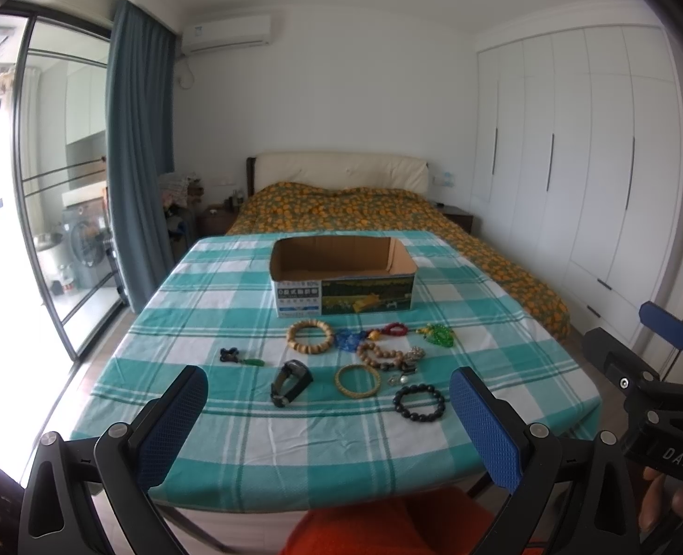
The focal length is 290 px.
For this image, determine the depth of point (521, 78).
A. 3.18 m
B. 0.97 m
C. 0.54 m
D. 1.76 m
D
Could you estimate how far point (323, 145) is from the camera?
A. 6.85 m
B. 2.54 m
C. 4.17 m
D. 1.55 m
B
ok so the orange patterned cover at pixel (376, 207) and the teal checked tablecloth at pixel (218, 448), which one is further away from the camera in this shot
A. the teal checked tablecloth
B. the orange patterned cover
B
How much is the distance from the orange patterned cover at pixel (376, 207) to point (460, 208)?
A. 1.17 m
B. 0.80 m
A
Does the gap between the lens and point (192, 318) exceed 0.3 m?
A. No
B. Yes
B
How far off is point (264, 395) from whoever took this picture?
A. 0.12 m
B. 0.21 m
C. 0.37 m
C
Nearer to camera: point (460, 208), or point (215, 116)?
A. point (215, 116)
B. point (460, 208)
A
